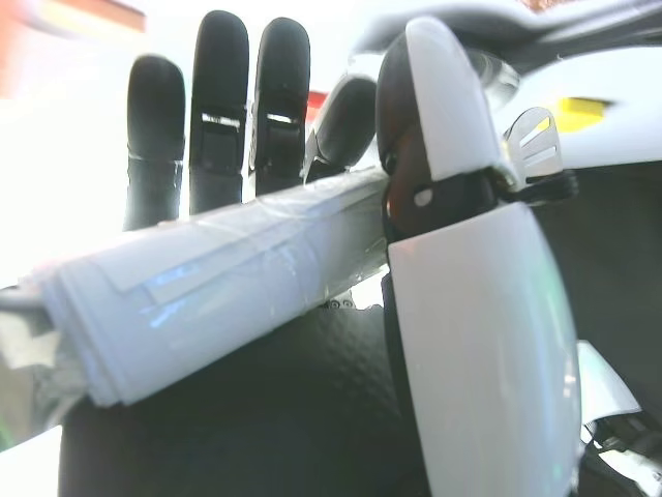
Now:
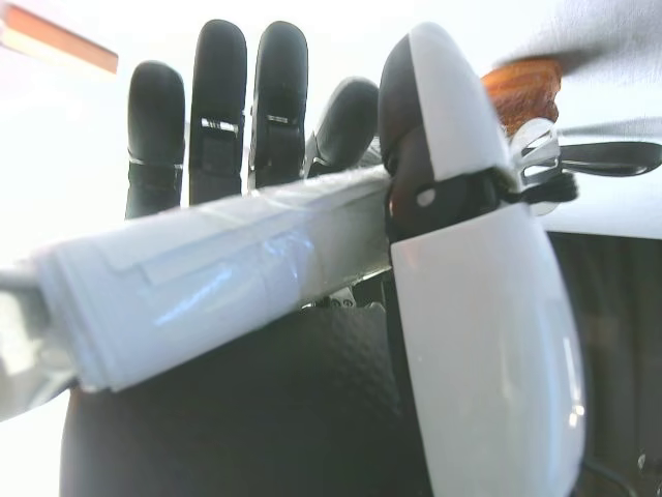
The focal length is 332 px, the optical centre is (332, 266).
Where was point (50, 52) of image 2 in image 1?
[87, 17]
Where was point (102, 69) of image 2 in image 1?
[137, 31]
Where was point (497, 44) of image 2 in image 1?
out of view
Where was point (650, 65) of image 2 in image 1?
out of view
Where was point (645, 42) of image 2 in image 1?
out of view
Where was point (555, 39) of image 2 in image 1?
out of view
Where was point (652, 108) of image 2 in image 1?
out of view
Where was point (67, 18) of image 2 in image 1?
out of view
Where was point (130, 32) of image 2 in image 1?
out of view
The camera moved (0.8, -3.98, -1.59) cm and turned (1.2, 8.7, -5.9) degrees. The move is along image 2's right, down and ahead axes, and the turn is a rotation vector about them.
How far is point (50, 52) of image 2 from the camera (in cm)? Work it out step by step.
In image 1: (87, 17)
Lens distortion: too large to triangulate
Depth ~ 19.6 cm
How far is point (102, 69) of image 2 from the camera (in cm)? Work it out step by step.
In image 1: (137, 31)
Lens distortion: too large to triangulate
Depth ~ 22.0 cm
